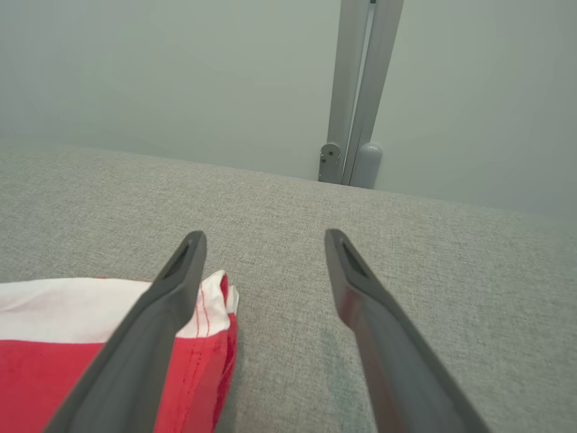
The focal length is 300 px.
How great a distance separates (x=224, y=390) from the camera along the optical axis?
136 mm

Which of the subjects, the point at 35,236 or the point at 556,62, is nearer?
the point at 35,236

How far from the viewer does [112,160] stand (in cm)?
30.1

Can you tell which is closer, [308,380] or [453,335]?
[308,380]

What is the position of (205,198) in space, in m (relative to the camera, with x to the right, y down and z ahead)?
(-0.071, -0.016, 0.248)

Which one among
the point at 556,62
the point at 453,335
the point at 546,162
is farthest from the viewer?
the point at 546,162

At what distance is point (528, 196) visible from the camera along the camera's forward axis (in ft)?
1.69

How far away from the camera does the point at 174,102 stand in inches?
21.42

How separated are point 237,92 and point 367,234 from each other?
0.39 metres

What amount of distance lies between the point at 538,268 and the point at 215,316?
20.8 cm

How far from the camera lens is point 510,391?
0.15 meters

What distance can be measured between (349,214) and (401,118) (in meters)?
0.31

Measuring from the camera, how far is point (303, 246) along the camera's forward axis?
210 millimetres

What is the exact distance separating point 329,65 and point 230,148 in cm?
24.5

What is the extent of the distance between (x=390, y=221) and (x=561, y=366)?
0.399 ft

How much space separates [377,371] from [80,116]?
79.5cm

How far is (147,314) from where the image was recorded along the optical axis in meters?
0.07

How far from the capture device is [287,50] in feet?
1.44

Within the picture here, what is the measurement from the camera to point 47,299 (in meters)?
0.15

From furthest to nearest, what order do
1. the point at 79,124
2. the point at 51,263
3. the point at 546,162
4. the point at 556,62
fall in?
the point at 79,124, the point at 546,162, the point at 556,62, the point at 51,263

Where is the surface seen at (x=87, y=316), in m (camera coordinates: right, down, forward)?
(-0.109, 0.055, 0.149)

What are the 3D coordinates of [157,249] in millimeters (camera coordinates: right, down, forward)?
(-93, 23, 201)

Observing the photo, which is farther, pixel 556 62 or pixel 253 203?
pixel 556 62
